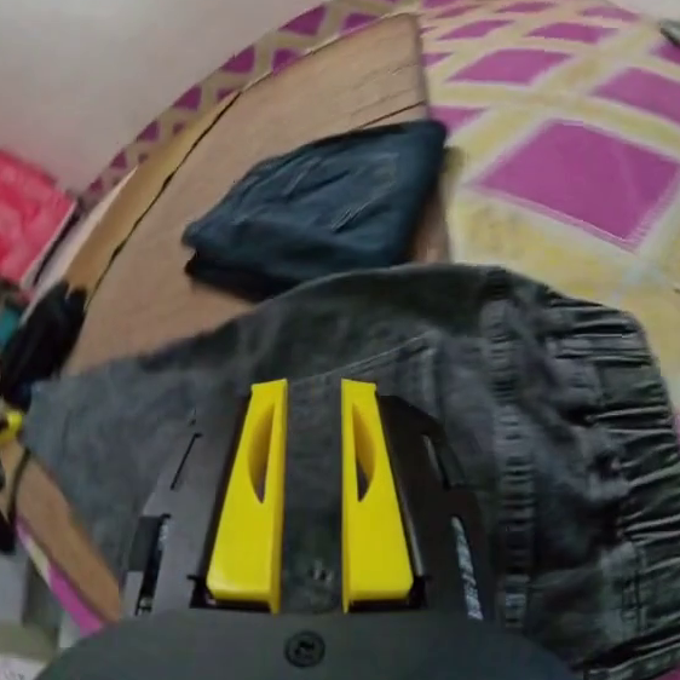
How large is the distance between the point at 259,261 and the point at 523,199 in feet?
0.88

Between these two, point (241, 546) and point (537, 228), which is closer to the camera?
point (241, 546)

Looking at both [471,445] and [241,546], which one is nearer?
[241,546]

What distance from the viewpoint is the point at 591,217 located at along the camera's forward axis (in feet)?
0.78

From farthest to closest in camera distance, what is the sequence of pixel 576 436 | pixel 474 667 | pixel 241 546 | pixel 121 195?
pixel 121 195 → pixel 576 436 → pixel 241 546 → pixel 474 667

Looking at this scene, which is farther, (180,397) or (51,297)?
(51,297)

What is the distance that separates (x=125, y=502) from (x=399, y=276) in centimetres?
37.5

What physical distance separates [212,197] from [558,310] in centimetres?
68.5

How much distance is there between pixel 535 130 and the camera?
322 mm

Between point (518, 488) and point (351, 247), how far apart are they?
22.2cm

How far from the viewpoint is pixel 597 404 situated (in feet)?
0.49

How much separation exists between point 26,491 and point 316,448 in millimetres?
736

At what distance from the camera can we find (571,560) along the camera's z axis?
0.374 ft

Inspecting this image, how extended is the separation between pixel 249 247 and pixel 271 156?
363 mm

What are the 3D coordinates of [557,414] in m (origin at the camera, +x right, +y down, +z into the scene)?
(0.113, 0.035, 0.154)

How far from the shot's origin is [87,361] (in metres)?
0.58

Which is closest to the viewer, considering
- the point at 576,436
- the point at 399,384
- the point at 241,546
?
the point at 241,546

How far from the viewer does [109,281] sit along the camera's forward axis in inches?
29.86

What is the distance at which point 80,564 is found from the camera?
0.998ft

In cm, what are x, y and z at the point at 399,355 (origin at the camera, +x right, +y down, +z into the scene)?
(3.7, 0.9, 21.1)

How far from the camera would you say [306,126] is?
0.62 meters

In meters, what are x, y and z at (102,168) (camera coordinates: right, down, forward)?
(-1.595, -1.245, 1.859)

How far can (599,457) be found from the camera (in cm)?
13.4
